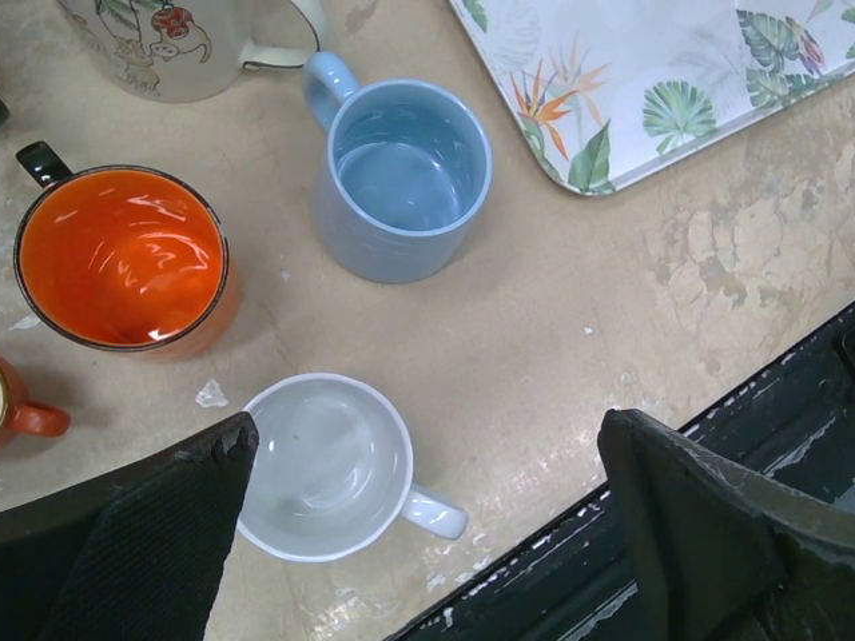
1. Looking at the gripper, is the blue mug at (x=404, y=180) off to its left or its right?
left
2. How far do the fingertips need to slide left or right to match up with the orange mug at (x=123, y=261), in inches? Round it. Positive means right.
-8
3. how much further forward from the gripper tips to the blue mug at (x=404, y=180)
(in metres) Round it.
0.25
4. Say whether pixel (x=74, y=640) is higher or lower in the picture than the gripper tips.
lower
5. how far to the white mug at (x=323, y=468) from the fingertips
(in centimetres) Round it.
22
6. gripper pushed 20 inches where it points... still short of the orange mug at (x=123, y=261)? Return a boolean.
false
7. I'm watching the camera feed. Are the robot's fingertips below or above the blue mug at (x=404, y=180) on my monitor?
below
